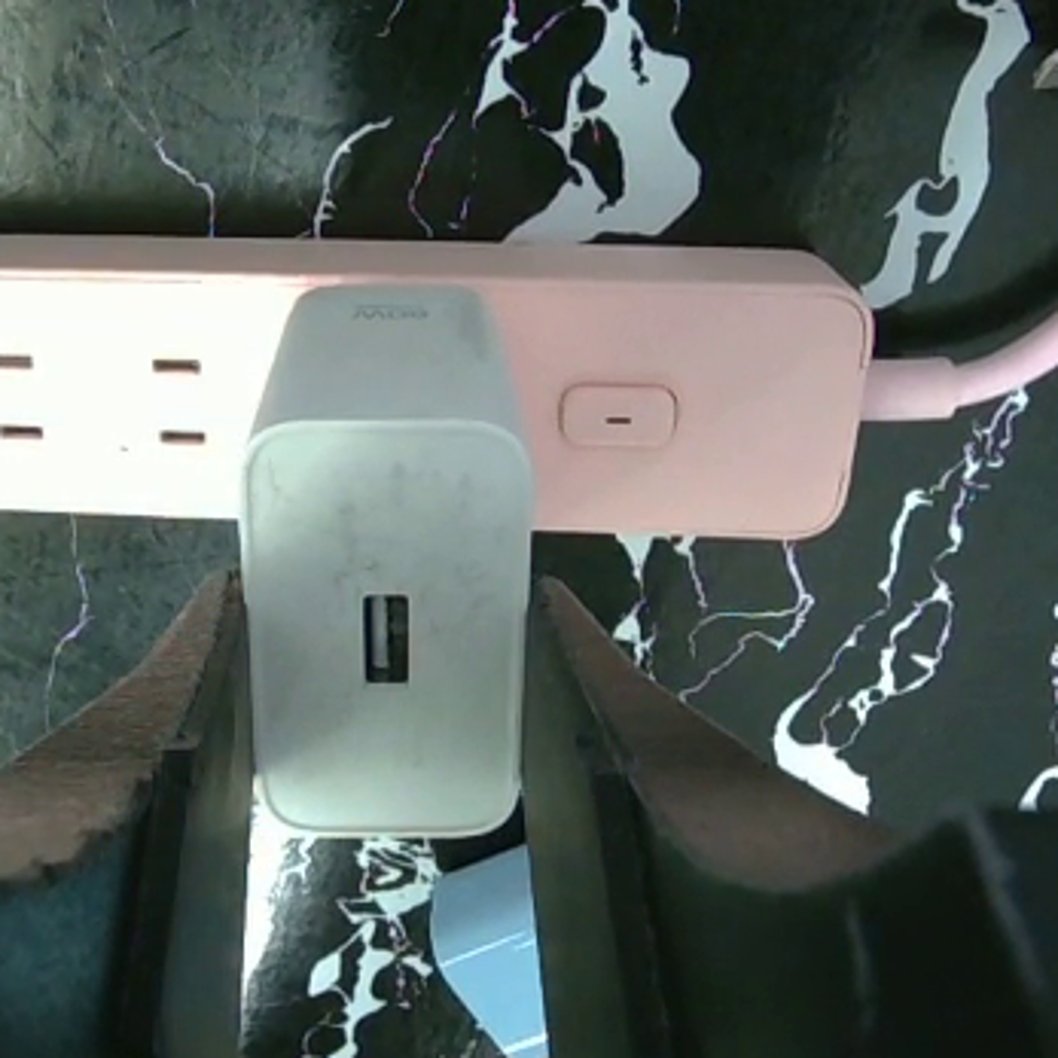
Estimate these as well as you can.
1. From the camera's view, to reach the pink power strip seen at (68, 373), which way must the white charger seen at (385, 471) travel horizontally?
left
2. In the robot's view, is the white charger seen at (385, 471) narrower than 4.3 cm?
yes
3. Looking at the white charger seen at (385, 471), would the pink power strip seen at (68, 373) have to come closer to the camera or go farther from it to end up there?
closer
